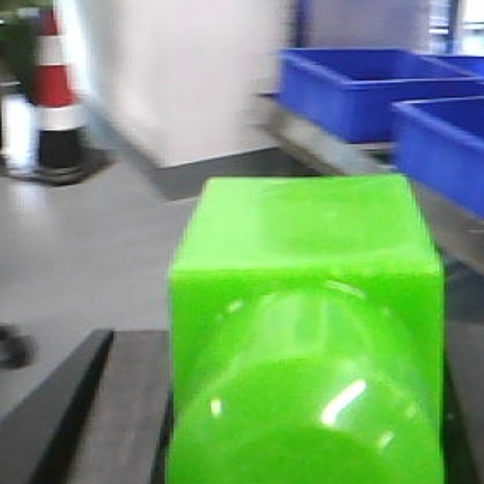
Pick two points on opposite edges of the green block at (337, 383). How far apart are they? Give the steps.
True span ≈ 2.9 cm
Endpoints: (172, 383), (443, 383)
Span in pixels = 443 - 172 = 271 px
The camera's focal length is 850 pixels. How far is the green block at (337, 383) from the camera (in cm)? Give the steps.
Depth = focal length · true span / span in pixels = 850 · 2.9 / 271 = 9.1 cm
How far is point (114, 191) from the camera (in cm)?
272.8
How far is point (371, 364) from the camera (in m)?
0.083
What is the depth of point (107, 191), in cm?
272.6
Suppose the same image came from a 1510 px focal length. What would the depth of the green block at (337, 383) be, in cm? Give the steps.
Depth = focal length · true span / span in pixels = 1510 · 2.9 / 271 = 16.2 cm
